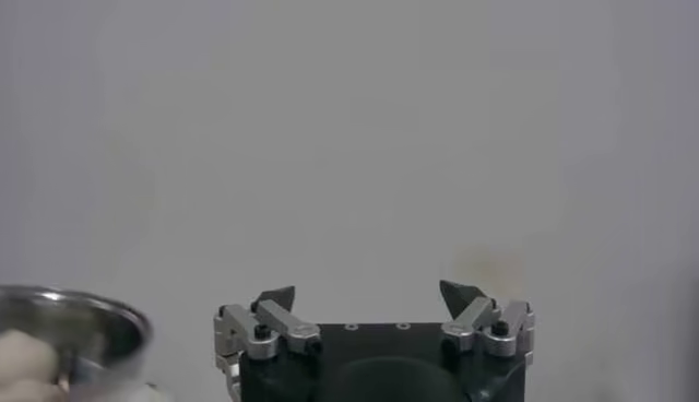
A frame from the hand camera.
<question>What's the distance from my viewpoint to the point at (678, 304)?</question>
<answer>Roughly 55.8 centimetres from the viewpoint.</answer>
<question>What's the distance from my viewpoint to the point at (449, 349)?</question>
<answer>Roughly 15.3 centimetres from the viewpoint.</answer>
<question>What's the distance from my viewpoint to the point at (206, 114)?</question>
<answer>Roughly 63.0 centimetres from the viewpoint.</answer>
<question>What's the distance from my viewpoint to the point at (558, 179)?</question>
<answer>Roughly 57.9 centimetres from the viewpoint.</answer>
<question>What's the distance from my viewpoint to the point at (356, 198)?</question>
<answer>Roughly 59.9 centimetres from the viewpoint.</answer>
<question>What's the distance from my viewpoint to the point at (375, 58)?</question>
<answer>Roughly 60.6 centimetres from the viewpoint.</answer>
